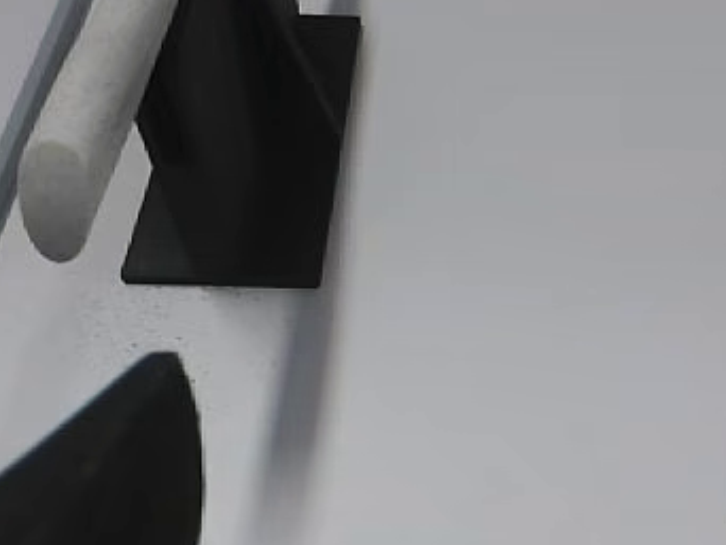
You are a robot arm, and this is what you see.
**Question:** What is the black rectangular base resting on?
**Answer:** The black base is on a plain, pale surface.

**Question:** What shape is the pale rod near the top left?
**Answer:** It is a long cylinder with a flat, rounded end.

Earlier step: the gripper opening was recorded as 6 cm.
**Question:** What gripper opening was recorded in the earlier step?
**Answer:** 6 cm

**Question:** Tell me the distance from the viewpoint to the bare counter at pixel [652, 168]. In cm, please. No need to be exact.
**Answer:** roughly 42 centimeters

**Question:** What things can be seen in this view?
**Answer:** A black object with a flat rectangular base, a pale rod, a thin grey bar and a dark gripper finger on a pale surface.

